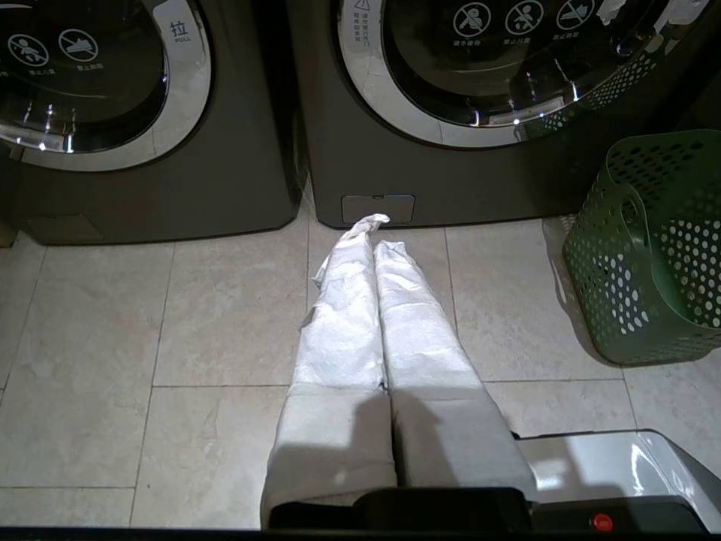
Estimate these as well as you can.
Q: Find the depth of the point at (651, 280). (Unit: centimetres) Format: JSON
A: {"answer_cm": 83.0}
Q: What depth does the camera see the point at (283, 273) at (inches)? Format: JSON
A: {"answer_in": 46.9}
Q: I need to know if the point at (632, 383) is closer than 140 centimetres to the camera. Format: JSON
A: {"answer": true}
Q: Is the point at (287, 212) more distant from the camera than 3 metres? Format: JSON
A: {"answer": false}
